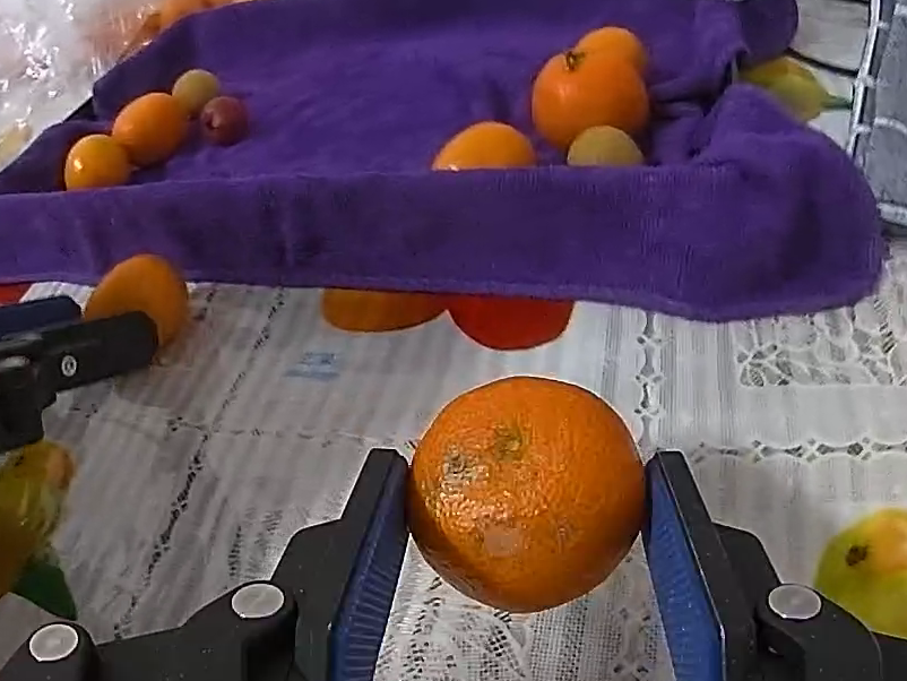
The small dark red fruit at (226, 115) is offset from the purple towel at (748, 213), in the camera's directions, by 20 cm to the left, 6 cm up and 12 cm forward.
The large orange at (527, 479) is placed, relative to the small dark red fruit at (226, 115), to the right in this shot.
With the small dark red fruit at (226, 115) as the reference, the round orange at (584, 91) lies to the right in the picture.
